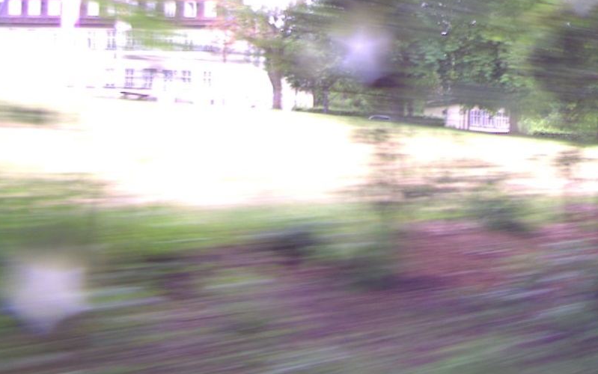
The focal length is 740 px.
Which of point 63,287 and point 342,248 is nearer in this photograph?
point 63,287

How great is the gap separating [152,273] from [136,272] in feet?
0.41

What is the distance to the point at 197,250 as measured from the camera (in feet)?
23.0

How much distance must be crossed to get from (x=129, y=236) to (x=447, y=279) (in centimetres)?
275

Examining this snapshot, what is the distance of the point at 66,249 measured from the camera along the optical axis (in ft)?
21.0

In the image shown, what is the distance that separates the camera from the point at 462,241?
25.2 ft

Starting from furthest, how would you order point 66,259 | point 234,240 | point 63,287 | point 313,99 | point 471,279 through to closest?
1. point 313,99
2. point 234,240
3. point 471,279
4. point 66,259
5. point 63,287

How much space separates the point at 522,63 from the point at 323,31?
3.60 metres

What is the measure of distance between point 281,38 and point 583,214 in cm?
536

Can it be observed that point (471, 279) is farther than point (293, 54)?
No

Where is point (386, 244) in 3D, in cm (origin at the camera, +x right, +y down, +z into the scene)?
(79, 51, 670)

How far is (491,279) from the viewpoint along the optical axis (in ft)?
22.0

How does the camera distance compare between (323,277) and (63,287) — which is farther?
(323,277)

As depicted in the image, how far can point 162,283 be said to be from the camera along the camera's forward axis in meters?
6.09

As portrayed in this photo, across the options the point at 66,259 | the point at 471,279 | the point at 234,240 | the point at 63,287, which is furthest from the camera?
the point at 234,240

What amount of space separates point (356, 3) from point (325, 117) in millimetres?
1184

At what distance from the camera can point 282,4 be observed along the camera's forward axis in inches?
298

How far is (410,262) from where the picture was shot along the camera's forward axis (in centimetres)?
674

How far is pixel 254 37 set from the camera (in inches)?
268

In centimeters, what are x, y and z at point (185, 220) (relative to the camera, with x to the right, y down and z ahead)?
(-112, 32, 794)

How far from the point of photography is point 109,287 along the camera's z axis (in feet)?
19.3

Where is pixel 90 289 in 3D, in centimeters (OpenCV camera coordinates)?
(-132, 64, 520)

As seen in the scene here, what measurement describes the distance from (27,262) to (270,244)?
2166mm
